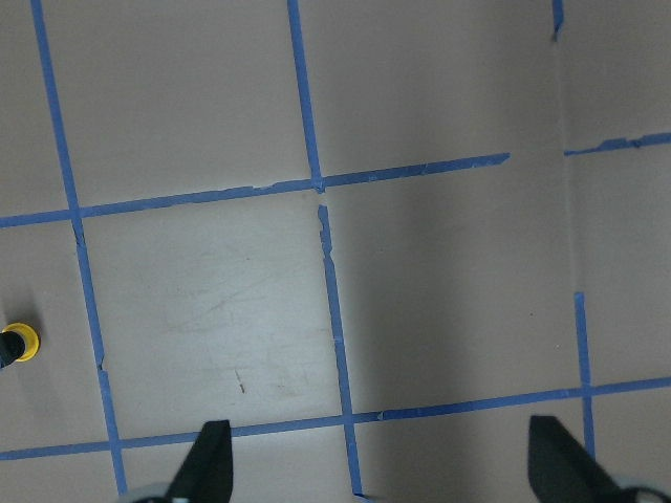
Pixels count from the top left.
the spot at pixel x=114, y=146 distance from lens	46.9 cm
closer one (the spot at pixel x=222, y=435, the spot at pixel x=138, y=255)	the spot at pixel x=222, y=435
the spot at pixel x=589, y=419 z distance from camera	49.3 cm
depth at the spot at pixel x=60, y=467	50.3 cm
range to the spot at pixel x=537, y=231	47.4 cm
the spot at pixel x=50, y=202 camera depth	47.5 cm
